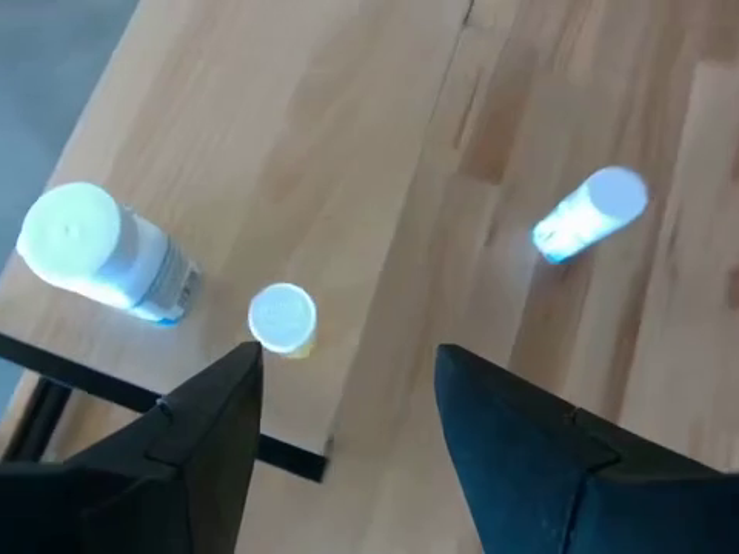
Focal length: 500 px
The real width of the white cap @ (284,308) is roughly 2.6 centimeters.
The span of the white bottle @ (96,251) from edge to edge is 3.7 centimeters.
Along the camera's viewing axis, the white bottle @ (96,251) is 17.9 centimeters out.
